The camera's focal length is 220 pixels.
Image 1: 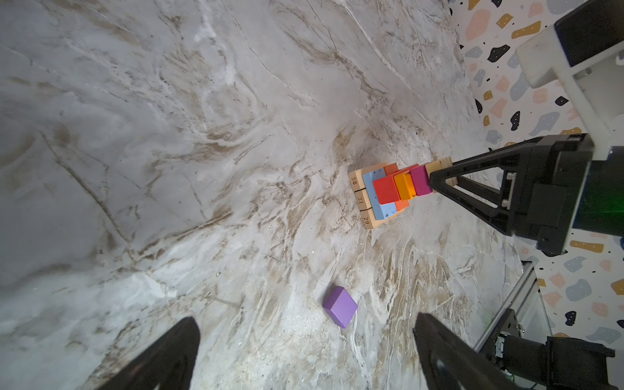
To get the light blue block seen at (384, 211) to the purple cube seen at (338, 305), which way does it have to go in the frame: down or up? down
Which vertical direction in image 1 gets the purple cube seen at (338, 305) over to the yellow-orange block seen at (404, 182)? up
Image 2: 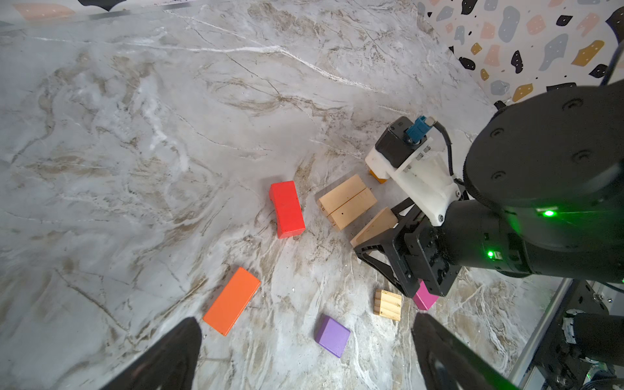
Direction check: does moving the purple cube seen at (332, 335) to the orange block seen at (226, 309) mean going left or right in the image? left
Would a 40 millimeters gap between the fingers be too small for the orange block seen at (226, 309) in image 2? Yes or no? no
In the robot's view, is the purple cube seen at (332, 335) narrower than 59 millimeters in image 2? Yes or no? yes
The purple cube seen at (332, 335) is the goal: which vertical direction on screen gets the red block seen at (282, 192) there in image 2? down
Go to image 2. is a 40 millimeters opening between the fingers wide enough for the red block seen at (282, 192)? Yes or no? yes
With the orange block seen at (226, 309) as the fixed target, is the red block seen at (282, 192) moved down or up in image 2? down
